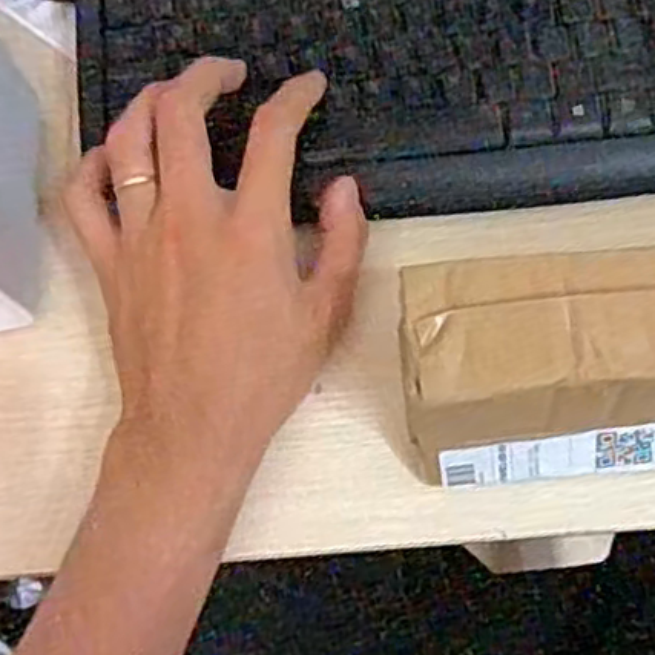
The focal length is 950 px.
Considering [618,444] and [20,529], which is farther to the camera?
[20,529]

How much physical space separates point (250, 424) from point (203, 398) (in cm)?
2.3

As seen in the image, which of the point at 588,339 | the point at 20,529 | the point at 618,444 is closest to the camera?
the point at 588,339

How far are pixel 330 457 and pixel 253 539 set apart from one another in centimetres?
4.6

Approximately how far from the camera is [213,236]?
0.39 metres

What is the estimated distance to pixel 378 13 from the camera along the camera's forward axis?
449mm

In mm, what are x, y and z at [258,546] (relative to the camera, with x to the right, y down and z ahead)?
(-27, 90, 413)

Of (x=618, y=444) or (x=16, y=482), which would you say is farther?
(x=16, y=482)

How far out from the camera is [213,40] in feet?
1.47

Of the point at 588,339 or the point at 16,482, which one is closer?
the point at 588,339

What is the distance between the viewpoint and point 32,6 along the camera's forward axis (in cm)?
50.5

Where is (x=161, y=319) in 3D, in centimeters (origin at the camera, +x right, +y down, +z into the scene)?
(-6.5, -0.4, 39.2)

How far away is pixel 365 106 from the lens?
17.36 inches

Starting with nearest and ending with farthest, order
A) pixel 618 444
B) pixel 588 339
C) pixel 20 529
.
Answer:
1. pixel 588 339
2. pixel 618 444
3. pixel 20 529

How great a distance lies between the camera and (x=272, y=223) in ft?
1.28

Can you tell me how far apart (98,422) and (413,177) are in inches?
7.11

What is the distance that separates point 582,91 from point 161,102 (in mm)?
192

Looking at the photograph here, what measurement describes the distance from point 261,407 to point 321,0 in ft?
0.65

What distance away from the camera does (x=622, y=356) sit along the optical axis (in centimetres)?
33.1

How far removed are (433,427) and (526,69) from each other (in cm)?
17.6

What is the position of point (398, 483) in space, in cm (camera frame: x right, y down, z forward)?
(3.3, 6.7, 42.5)

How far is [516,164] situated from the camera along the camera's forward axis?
436 millimetres

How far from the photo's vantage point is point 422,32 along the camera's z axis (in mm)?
446
